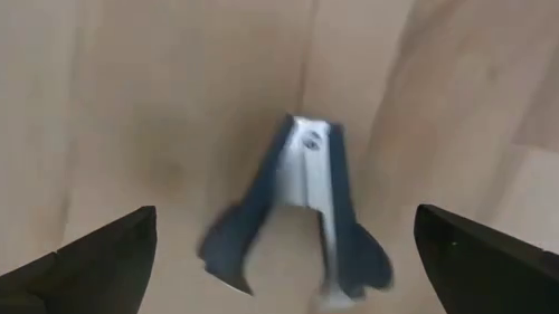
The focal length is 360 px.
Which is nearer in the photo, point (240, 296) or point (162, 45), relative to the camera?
point (162, 45)

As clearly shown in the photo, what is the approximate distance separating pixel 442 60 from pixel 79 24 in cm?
11.7

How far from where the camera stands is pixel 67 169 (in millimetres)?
124

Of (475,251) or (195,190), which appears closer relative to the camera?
(475,251)

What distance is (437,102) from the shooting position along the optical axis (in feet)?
0.401

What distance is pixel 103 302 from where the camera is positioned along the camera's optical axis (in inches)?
2.84

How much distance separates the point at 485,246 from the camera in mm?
81

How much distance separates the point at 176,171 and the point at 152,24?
0.050 metres

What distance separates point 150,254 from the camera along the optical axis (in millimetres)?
96

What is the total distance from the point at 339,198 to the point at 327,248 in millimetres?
16

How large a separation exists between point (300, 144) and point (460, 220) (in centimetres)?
4.7

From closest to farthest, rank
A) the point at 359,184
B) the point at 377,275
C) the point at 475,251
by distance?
the point at 475,251
the point at 377,275
the point at 359,184

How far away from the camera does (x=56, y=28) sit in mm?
113

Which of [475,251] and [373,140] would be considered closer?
[475,251]

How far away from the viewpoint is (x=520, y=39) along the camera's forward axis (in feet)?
0.388

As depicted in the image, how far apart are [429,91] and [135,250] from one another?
101mm

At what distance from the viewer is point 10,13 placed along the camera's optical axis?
0.365ft

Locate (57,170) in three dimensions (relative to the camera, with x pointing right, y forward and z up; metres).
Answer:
(-0.079, 0.124, -0.005)

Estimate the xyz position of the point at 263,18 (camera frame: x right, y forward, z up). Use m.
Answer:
(-0.005, 0.115, 0.044)

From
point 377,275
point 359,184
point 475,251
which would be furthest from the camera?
point 359,184

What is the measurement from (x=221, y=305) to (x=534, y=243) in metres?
0.117

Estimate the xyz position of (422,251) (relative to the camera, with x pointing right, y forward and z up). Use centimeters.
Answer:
(4.1, 10.6, -2.7)

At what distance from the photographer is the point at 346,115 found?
123mm
